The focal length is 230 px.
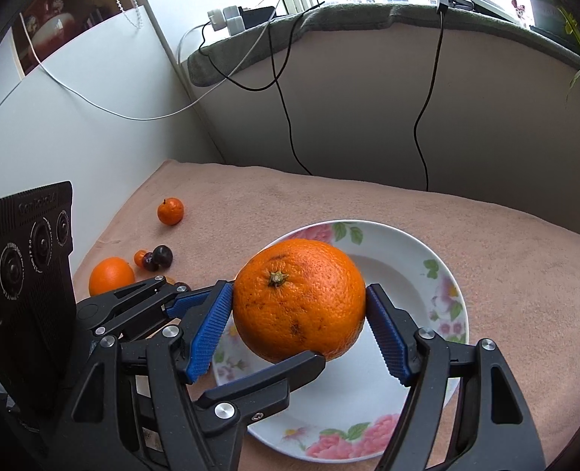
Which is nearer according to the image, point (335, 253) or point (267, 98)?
point (335, 253)

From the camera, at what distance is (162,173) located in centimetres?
42.8

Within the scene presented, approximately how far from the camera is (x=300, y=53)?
0.874 ft

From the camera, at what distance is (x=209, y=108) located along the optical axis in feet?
1.501

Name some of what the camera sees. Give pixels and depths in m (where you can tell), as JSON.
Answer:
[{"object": "large orange", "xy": [298, 300], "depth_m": 0.097}, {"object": "tiny orange fruit", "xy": [140, 257], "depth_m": 0.266}, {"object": "peach-coloured cloth", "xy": [370, 198], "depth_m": 0.233}, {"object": "flowered plate", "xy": [408, 247], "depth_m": 0.157}, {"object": "grey-covered window sill", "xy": [332, 15]}, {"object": "small mandarin", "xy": [170, 211], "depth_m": 0.293}]

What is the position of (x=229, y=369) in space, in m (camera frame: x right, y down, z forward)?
(-0.045, 0.098, 0.144)

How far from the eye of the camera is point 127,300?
118 millimetres

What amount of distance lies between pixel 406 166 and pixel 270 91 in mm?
265

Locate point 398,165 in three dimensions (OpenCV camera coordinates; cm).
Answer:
(18.1, -11.6, 34.4)

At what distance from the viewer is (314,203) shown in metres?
0.250

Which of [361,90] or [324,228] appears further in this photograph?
[361,90]

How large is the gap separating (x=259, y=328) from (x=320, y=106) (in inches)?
13.59

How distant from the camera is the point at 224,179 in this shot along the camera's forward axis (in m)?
0.329

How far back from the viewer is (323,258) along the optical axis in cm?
11.0

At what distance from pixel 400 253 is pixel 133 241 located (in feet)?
1.245

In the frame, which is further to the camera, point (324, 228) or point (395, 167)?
point (395, 167)

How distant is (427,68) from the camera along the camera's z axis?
200 millimetres

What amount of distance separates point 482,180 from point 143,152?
25.54 inches
